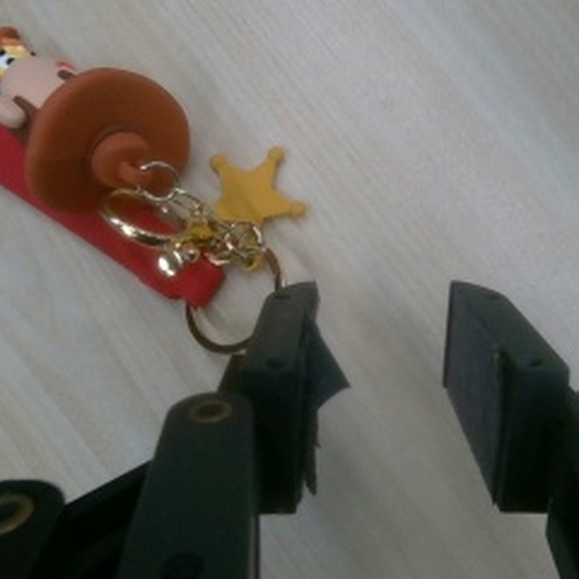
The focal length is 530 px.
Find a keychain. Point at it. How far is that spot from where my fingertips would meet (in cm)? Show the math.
Where the fingertips would meet: at (375, 330), depth: about 11.2 cm
Keychain: at (100, 126), depth: about 10.9 cm
Forward = object depth - fingertip depth = 10.9 - 11.2 = -0.3 cm
Right of the fingertips: about -5.8 cm
Down from the fingertips: about -4.3 cm
Straight-line distance = sqrt(forward^2 + right^2 + down^2) = sqrt((-0.3)^2 + (-5.8)^2 + (-4.3)^2) = 7.2 cm
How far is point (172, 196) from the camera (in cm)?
12.1
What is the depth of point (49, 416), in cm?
14.3
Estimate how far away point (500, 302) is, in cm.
8.9
